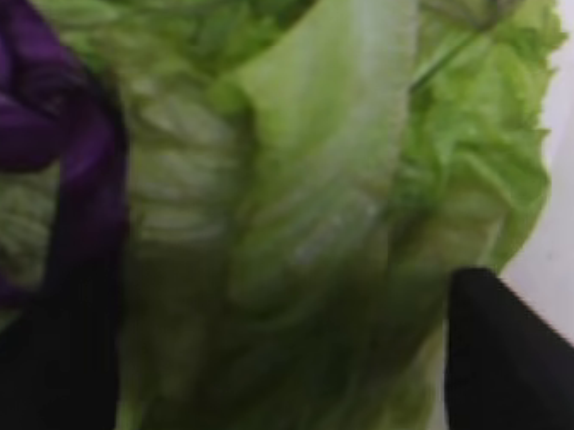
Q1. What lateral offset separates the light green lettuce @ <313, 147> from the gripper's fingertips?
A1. 0.4 centimeters right

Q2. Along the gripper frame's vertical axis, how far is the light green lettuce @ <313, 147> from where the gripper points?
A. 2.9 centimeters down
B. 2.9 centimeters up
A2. B.

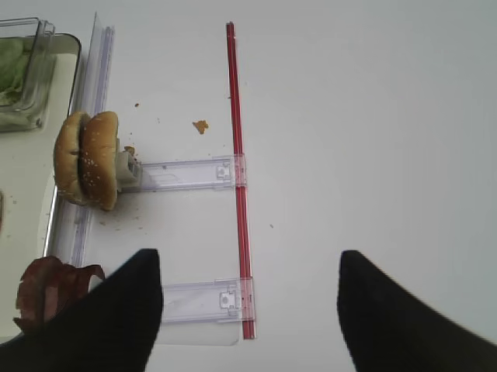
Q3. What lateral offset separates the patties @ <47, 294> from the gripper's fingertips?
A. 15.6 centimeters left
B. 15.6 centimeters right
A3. A.

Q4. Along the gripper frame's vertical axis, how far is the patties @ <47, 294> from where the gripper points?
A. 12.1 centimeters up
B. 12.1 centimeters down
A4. B.

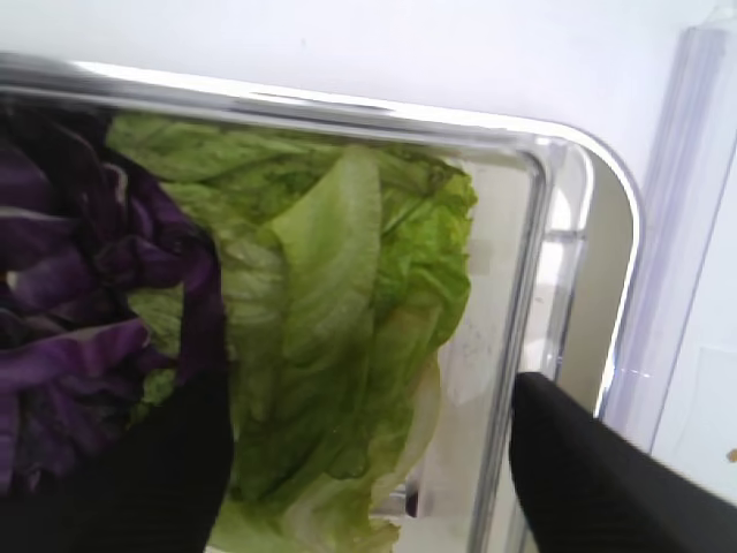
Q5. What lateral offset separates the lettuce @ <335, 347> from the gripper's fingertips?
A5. 0.9 centimeters left

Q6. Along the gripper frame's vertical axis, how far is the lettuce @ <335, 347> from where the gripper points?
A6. 0.3 centimeters up

